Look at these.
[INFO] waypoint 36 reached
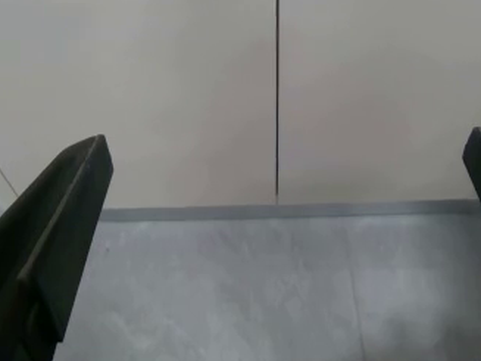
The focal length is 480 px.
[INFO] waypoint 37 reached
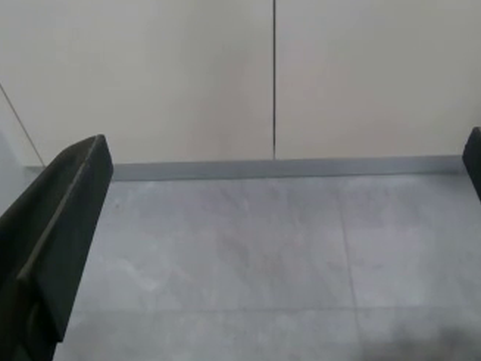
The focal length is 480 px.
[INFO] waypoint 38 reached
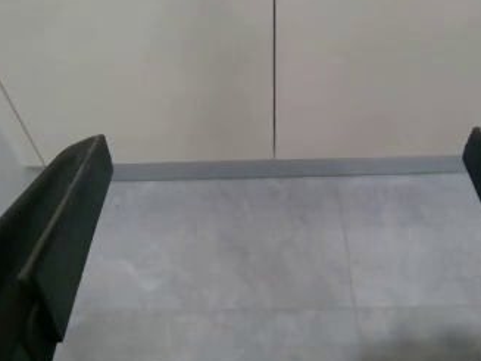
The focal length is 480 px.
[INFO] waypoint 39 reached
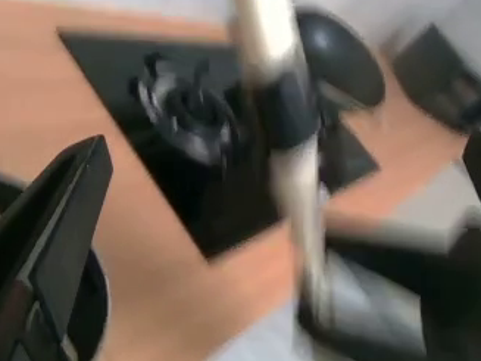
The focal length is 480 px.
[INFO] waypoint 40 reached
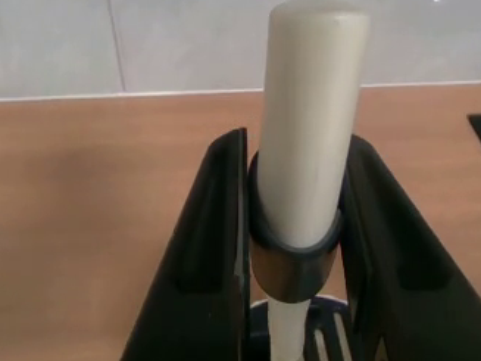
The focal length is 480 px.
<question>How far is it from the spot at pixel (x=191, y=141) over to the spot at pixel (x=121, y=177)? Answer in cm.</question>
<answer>11</answer>
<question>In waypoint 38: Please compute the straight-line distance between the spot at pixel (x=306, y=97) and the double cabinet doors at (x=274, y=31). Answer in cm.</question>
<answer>14</answer>
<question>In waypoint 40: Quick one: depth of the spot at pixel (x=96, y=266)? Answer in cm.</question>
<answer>52</answer>
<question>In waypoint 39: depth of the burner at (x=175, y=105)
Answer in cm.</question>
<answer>69</answer>
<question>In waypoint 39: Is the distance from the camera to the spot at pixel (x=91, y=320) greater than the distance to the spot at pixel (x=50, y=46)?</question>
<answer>No.</answer>
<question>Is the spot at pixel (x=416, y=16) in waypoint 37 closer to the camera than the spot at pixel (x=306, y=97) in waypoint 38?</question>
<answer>Yes.</answer>
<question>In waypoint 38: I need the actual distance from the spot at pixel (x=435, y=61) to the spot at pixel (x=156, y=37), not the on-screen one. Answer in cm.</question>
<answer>42</answer>
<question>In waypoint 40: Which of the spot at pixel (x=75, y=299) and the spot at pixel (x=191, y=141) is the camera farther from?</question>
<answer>spot at pixel (x=191, y=141)</answer>
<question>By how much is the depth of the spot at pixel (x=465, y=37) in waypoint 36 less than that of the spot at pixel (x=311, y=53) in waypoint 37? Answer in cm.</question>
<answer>15</answer>
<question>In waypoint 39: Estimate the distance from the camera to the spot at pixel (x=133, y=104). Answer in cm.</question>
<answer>66</answer>
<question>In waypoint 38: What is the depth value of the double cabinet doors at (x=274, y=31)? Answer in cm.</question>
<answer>68</answer>
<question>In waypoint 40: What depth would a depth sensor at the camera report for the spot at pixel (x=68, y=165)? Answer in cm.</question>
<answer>62</answer>
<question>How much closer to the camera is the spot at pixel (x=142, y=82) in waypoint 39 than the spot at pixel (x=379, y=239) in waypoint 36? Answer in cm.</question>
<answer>21</answer>
